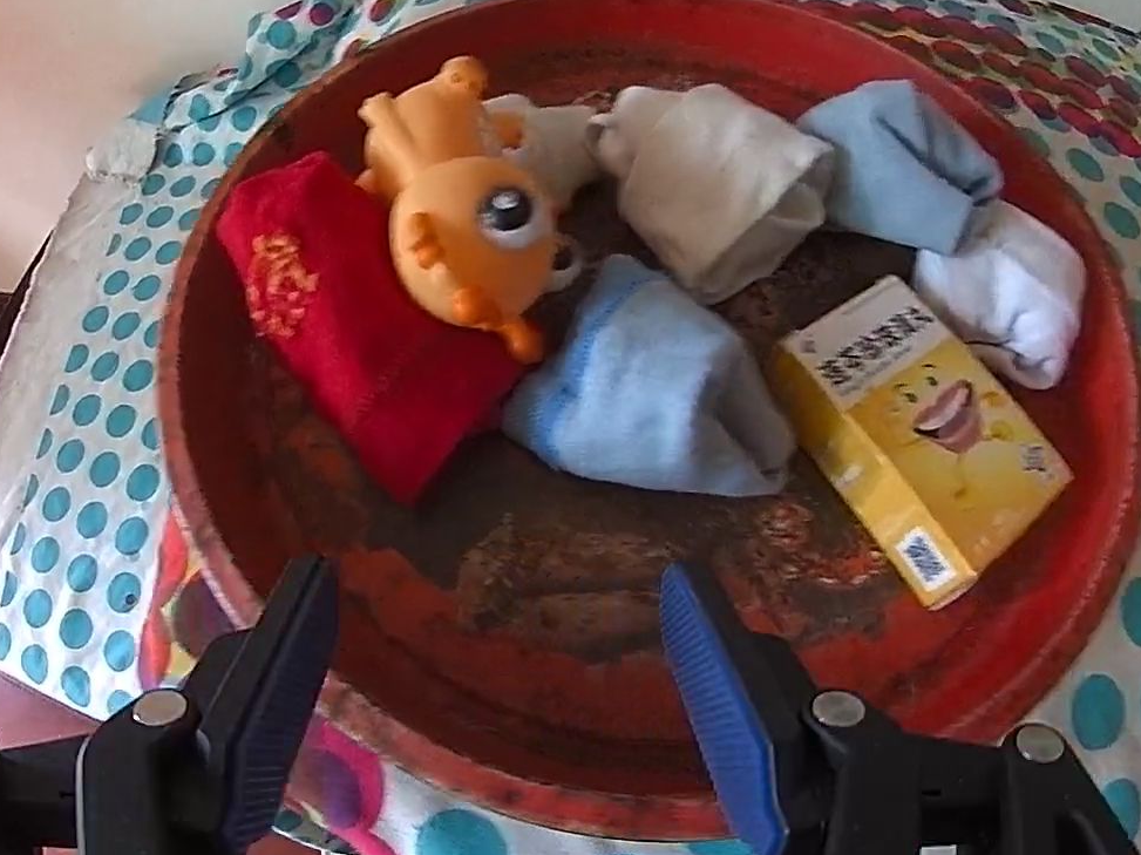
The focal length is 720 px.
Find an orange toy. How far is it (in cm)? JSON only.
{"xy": [463, 233], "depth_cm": 17.4}
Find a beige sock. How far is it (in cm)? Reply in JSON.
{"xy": [721, 187], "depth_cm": 20.8}
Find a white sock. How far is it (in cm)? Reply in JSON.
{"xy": [1009, 292], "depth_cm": 18.1}
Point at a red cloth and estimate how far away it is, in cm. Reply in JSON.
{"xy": [346, 327], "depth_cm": 18.8}
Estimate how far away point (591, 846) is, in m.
0.151
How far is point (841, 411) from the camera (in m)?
0.176
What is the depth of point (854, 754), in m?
0.065
